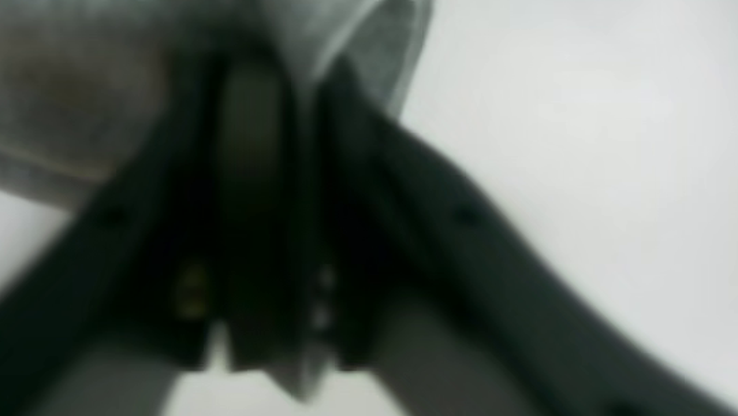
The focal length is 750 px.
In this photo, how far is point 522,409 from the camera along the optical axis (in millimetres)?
64

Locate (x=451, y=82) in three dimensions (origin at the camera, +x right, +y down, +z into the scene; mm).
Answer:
(15, -23, 138)

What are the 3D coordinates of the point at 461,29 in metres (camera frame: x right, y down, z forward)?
(0.016, -0.032, 0.134)

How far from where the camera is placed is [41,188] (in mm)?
130

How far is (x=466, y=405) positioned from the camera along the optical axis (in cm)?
7.5

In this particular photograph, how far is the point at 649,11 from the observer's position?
5.39 inches

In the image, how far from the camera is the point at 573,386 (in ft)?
0.21

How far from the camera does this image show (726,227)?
15.3 centimetres

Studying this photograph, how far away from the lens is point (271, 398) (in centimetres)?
15.6

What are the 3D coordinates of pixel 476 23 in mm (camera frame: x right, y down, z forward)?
(19, -33, 134)

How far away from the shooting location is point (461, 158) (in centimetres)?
14.3

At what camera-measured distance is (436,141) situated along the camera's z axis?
141 millimetres
